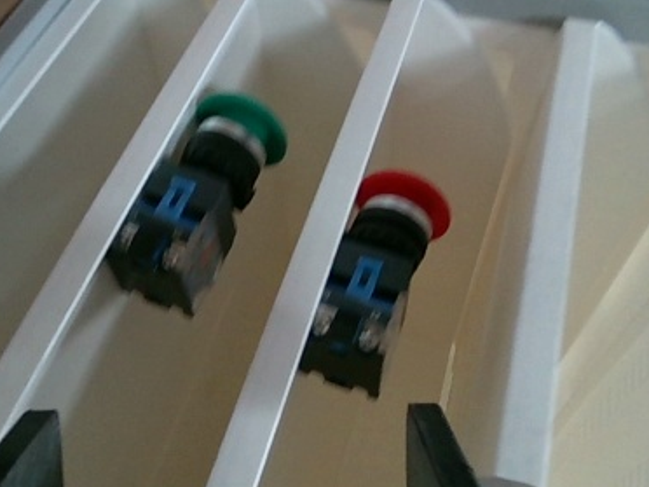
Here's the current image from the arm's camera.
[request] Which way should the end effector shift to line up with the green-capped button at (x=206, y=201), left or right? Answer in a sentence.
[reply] Horizontally, the green-capped button at (x=206, y=201) is offset from the gripper to the left.
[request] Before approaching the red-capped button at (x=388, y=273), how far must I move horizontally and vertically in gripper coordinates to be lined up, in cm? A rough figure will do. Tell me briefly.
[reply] Move 5 cm right and 2 cm up.
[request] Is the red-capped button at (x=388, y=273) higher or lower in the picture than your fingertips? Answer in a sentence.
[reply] The red-capped button at (x=388, y=273) is higher in the picture.
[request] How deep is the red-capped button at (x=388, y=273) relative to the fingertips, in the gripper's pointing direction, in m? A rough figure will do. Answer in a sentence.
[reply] Along the gripper's pointing direction, the red-capped button at (x=388, y=273) lies ahead of the fingertips by 0.07 m.
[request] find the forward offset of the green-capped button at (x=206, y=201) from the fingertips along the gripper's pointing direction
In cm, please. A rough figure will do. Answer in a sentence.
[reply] Looking down the gripper's axis, the fingertips are behind the green-capped button at (x=206, y=201) by 7 cm.
